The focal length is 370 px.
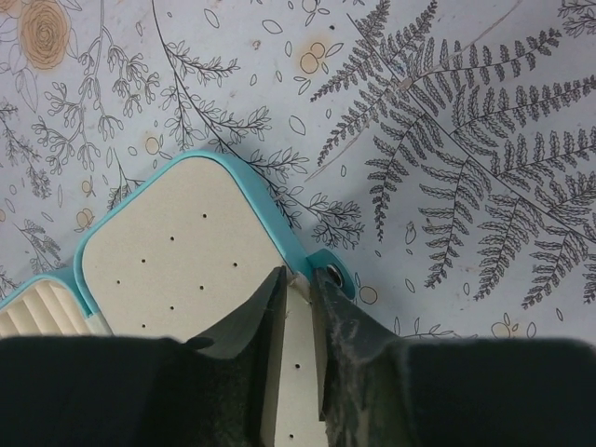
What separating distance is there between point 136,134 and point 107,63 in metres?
0.041

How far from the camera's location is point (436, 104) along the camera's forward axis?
5.68 inches

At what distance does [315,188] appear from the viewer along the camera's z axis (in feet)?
0.544

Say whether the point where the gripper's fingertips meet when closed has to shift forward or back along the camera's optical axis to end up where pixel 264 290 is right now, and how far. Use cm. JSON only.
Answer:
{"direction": "back", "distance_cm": 3.6}

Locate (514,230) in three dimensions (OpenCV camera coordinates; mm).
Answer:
(83, 1, 142)

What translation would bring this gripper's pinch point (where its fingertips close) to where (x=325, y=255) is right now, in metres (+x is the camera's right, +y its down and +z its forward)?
(0.011, -0.006, 0.011)

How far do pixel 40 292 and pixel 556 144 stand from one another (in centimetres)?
25.4

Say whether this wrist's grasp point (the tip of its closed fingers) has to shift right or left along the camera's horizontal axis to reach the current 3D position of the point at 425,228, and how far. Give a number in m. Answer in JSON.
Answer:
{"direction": "right", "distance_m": 0.053}

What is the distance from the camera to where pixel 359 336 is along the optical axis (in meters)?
0.077

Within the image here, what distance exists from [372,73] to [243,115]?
0.203ft

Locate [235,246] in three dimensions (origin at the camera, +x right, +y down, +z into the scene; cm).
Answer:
(-2.8, 0.8, 15.7)

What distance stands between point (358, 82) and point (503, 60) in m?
0.055

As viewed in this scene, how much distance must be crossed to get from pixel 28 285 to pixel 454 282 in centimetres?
21.5

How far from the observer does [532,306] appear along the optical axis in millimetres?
144

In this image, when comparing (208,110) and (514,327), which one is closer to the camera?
(514,327)

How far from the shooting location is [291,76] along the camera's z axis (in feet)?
0.530

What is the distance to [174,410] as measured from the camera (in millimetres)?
32

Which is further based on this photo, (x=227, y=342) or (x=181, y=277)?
(x=181, y=277)

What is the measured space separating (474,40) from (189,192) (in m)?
0.130

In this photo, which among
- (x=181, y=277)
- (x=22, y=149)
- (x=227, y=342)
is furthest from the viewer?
(x=22, y=149)

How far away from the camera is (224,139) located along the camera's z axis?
17.7cm

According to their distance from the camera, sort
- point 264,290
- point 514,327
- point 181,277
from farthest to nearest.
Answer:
point 181,277 > point 514,327 > point 264,290

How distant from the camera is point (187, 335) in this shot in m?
0.171

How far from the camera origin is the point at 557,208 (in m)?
0.136

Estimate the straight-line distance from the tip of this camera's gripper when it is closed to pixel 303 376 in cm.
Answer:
4.4

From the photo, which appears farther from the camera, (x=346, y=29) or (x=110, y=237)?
(x=110, y=237)

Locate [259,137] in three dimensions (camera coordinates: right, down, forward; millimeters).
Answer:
(-20, -42, 171)
